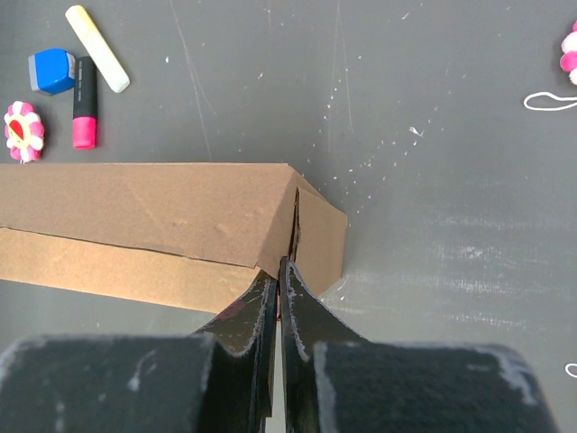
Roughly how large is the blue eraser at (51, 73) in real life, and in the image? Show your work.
True size ~ 5.0 cm
Edge pixels: (51, 49), (51, 94)
Size in the image = 94 - 49 = 45 px
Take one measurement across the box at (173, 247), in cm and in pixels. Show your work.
True size ~ 7.0 cm
Edge pixels: (173, 164), (173, 306)
Size in the image = 306 - 164 = 142 px
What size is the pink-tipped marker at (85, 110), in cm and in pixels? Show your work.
True size ~ 10.7 cm
Edge pixels: (85, 57), (85, 149)
Size in the image = 149 - 57 = 92 px
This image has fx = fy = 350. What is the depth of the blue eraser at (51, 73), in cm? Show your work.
Distance from the camera = focal length * true size / size in the image = 350 * 5.0 / 45 = 38.9 cm
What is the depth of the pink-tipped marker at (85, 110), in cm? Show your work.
Distance from the camera = focal length * true size / size in the image = 350 * 10.7 / 92 = 40.7 cm
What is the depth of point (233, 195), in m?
0.154
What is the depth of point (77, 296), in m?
0.411
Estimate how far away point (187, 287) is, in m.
0.161
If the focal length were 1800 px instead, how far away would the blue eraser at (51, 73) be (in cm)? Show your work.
Distance from the camera = focal length * true size / size in the image = 1800 * 5.0 / 45 = 200.0 cm
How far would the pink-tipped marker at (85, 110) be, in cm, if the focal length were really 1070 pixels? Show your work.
Distance from the camera = focal length * true size / size in the image = 1070 * 10.7 / 92 = 124.4 cm
